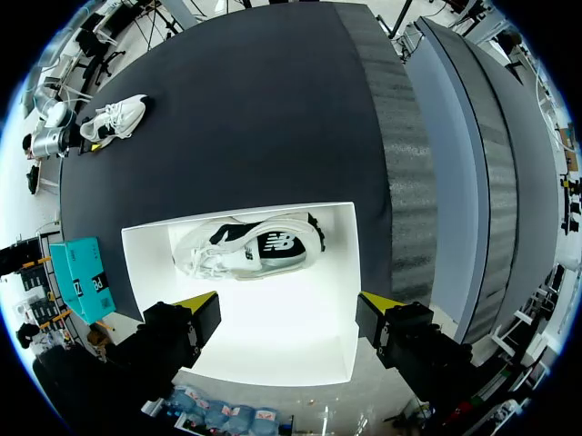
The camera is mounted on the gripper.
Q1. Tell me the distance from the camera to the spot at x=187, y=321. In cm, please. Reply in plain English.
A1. The camera sees the spot at x=187, y=321 at a depth of 6.4 centimeters.

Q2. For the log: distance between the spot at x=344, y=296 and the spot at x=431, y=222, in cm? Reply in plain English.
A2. The distance separating the spot at x=344, y=296 and the spot at x=431, y=222 is roughly 25.0 centimeters.

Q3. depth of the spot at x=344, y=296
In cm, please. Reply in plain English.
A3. The distance between the lens and the spot at x=344, y=296 is 30.8 centimeters.

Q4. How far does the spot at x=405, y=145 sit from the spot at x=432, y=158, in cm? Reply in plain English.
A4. Measured point to point, the spot at x=432, y=158 and the spot at x=405, y=145 are 7.7 centimeters apart.

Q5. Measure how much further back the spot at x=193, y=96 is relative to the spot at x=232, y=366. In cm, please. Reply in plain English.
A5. How much farther the spot at x=193, y=96 is than the spot at x=232, y=366 from the camera: 4.7 centimeters.

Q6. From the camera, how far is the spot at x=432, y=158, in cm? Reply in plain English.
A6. The distance between the camera and the spot at x=432, y=158 comes out to 31.9 centimeters.

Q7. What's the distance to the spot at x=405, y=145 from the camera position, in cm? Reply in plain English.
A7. The spot at x=405, y=145 lies at roughly 32.3 centimeters from the camera.

